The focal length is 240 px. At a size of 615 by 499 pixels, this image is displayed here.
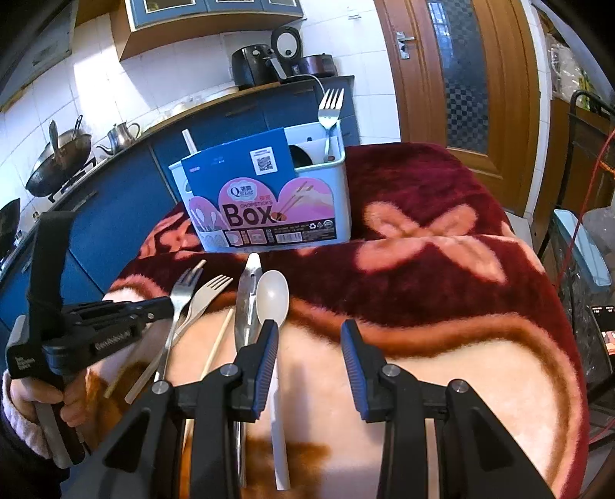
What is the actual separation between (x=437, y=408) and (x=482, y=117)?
1445mm

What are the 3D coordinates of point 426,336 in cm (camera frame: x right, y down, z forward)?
(8.0, 4.7, 14.0)

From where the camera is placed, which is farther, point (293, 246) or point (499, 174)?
point (499, 174)

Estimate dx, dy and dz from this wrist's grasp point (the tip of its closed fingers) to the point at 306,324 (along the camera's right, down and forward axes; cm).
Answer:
(-0.2, 0.7, 4.2)

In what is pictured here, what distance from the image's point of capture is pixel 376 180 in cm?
31.5

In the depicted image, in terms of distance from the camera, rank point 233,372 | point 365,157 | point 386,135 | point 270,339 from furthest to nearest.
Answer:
point 386,135 > point 365,157 > point 270,339 > point 233,372

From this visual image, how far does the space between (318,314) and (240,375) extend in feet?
0.348

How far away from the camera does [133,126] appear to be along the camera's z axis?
706 millimetres

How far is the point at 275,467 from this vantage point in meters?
0.095

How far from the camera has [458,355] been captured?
0.402 feet

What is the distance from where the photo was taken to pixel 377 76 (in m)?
1.019

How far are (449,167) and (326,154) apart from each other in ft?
0.703

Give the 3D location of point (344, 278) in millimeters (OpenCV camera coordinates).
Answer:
(31, 10, 196)

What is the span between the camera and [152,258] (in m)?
0.309

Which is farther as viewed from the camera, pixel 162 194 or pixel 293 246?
pixel 162 194

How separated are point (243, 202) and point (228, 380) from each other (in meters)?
0.179

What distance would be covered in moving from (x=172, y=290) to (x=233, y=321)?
84mm

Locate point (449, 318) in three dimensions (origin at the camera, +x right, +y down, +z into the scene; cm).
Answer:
(10.1, 3.7, 14.4)

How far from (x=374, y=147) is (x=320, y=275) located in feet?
1.193

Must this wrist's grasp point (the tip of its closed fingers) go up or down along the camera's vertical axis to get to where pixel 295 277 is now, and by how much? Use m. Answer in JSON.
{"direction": "up", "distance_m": 0.027}

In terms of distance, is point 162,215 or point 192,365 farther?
point 162,215

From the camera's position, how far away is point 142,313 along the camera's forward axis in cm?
15.7

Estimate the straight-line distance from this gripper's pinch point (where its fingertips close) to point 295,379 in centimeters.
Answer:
4.1

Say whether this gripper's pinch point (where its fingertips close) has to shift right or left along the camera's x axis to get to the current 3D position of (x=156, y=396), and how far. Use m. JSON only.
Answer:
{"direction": "left", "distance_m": 0.052}

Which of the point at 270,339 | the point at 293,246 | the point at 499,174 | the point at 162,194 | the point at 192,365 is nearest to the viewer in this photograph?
the point at 270,339

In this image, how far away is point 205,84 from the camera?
933 millimetres

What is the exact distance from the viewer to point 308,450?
0.105 meters
